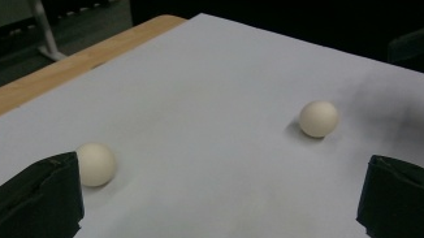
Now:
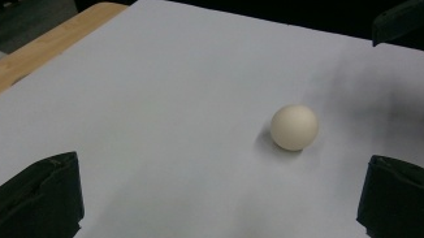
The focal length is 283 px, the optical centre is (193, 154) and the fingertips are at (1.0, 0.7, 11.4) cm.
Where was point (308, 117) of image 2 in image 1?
[331, 111]
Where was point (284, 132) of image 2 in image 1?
[310, 121]
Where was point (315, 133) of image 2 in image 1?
[335, 123]
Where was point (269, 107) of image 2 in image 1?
[300, 104]
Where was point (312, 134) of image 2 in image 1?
[333, 124]
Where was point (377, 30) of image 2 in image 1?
[392, 51]
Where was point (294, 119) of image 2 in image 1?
[319, 111]
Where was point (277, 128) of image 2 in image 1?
[305, 118]
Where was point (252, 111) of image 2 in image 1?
[285, 107]
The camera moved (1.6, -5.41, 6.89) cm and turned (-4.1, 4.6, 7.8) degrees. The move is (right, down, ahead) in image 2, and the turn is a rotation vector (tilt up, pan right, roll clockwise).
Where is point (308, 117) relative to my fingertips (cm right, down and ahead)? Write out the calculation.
In image 1: (331, 111)
Lens distortion: small
Without the rotation = (331, 111) rotated by (4.1, -4.6, -7.8) degrees = (298, 75)
Parallax in y = 75 − 117 = -42 px
Pixels from centre = 75 − 154 = -79 px
Depth = (focal length × move down − pixels from centre × move ahead) / parallax = (283 × (-5.41) − (-79) × 6.89) / (-42) = (-1531.03 − (-544.31)) / (-42) = -986.72 / (-42) = 23.5 cm
Right of the camera = (x − centre x) × depth / focal length = (308 − 193) × 23.5 / 283 = 9.5 cm
Down from the camera = (y − centre y) × depth / focal length = (117 − 154) × 23.5 / 283 = -3.1 cm
From the fingertips = (right, down, depth) − fingertips = (9.5, -3.1, 23.5) − (1.0, 0.7, 11.4) = (8.5, -3.8, 12.1) cm
Between the fingers? no
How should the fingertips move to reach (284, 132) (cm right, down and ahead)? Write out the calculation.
In image 1: (310, 121)
Lens distortion: small
Without the rotation = (310, 121) rotated by (4.1, -4.6, -7.8) degrees = (279, 88)
Parallax in y = 88 − 132 = -44 px
Pixels from centre = 88 − 154 = -66 px
Depth = (focal length × move down − pixels from centre × move ahead) / parallax = (283 × (-5.41) − (-66) × 6.89) / (-44) = (-1531.03 − (-454.74)) / (-44) = -1076.29 / (-44) = 24.5 cm
Right of the camera = (x − centre x) × depth / focal length = (284 − 193) × 24.5 / 283 = 7.9 cm
Down from the camera = (y − centre y) × depth / focal length = (132 − 154) × 24.5 / 283 = -1.9 cm
From the fingertips = (right, down, depth) − fingertips = (7.9, -1.9, 24.5) − (1.0, 0.7, 11.4) = (6.9, -2.6, 13.1) cm
Between the fingers? no
